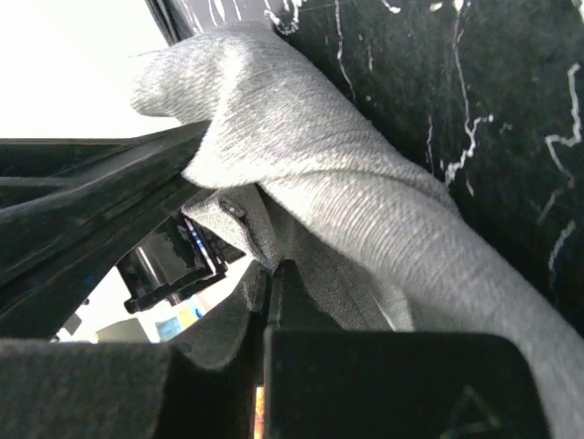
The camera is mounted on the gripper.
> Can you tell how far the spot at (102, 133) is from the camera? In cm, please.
60.4 centimeters
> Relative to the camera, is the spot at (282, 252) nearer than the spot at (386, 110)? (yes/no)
no
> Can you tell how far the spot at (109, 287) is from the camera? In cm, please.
38.4 centimeters
